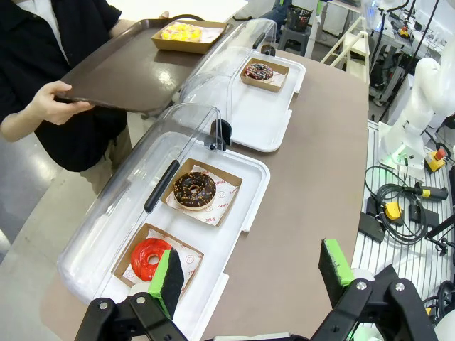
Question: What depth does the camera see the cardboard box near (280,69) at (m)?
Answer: 0.852

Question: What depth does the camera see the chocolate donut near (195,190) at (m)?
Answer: 0.565

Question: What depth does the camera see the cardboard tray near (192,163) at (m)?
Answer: 0.605

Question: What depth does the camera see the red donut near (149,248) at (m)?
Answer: 0.483

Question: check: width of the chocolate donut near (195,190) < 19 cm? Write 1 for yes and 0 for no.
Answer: 1

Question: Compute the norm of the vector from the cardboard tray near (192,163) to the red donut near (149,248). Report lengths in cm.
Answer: 22.5

